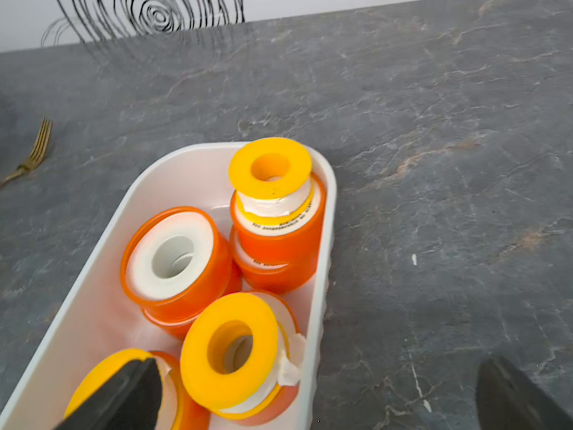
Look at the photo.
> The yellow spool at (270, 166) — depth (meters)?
approximately 0.272 m
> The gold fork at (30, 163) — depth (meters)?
approximately 0.441 m
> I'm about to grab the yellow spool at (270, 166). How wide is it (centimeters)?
approximately 5.8 cm
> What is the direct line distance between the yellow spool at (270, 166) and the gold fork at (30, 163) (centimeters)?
approximately 34.9 cm
